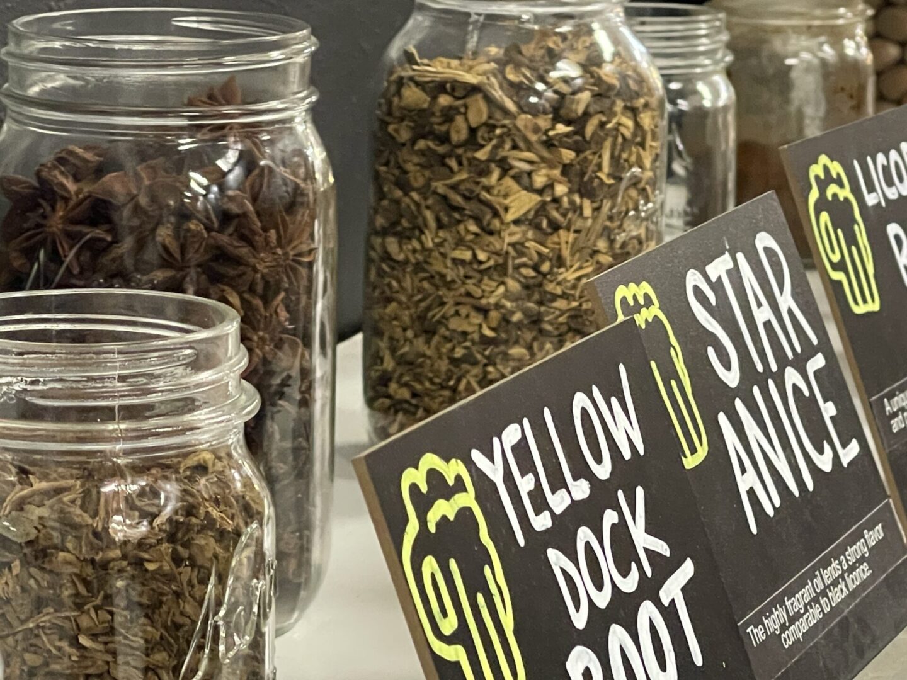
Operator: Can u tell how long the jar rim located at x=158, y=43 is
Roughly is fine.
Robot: 3 inches
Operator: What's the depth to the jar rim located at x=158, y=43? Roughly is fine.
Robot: 23 inches
